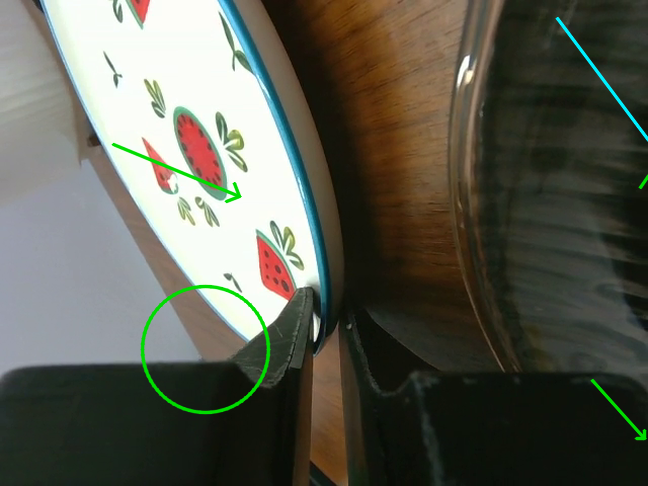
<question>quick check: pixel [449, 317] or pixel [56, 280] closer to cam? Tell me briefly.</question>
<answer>Closer: pixel [449, 317]</answer>
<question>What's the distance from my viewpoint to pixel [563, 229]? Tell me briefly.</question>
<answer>It's roughly 7.1 cm from the lens.</answer>
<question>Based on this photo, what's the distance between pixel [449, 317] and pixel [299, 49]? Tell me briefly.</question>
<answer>Somewhere around 8.2 cm.</answer>
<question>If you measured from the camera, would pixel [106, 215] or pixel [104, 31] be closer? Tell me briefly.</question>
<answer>That's pixel [104, 31].</answer>
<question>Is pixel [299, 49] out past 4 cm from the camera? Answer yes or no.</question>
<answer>Yes.</answer>
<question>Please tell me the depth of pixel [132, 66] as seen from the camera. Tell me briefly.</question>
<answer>That's 16.9 cm.</answer>
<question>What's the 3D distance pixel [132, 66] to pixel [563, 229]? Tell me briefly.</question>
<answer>They're about 17.8 cm apart.</answer>
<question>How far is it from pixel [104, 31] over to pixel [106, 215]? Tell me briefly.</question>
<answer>~43.5 cm</answer>
